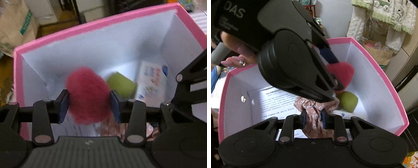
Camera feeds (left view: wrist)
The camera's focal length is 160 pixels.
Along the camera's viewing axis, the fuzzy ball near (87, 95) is 14.2 cm out.
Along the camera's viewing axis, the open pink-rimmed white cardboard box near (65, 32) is 15.5 cm out.
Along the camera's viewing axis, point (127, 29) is 17.5 cm out.
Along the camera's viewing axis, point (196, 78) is 11.6 cm out.
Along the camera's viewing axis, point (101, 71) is 24.7 cm out.
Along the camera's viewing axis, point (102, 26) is 16.1 cm out.
